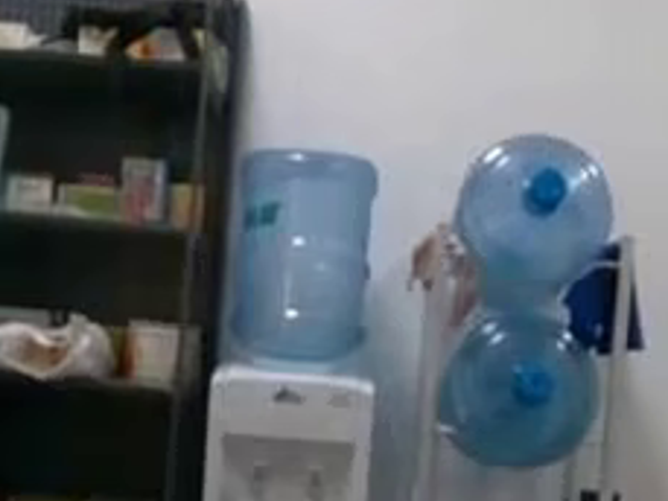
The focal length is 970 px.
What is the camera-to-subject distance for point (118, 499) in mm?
1966

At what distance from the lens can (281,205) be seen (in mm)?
1763

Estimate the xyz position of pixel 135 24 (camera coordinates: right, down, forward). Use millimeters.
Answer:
(-382, -430, 1872)

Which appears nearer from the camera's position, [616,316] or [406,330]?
[616,316]

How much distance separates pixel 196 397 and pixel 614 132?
1.02 m

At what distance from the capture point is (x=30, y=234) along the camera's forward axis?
2.06 metres

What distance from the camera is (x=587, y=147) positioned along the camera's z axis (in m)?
2.05

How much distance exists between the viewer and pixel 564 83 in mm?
2056

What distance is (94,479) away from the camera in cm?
199.0

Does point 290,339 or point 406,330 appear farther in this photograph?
point 406,330

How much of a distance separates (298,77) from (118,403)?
78.9 centimetres

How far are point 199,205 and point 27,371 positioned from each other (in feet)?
1.46

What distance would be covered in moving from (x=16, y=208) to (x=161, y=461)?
59.8 centimetres

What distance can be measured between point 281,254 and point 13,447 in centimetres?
74.5

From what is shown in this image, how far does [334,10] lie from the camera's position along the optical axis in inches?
81.94

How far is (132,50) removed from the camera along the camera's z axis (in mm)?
1888

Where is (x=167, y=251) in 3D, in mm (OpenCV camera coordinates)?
(-356, 6, 2055)

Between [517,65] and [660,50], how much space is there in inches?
11.63

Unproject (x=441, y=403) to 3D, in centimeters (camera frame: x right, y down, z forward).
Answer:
(19.0, 27.4, 171.1)

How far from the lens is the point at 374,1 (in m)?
2.08

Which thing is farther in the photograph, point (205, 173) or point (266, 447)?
point (205, 173)
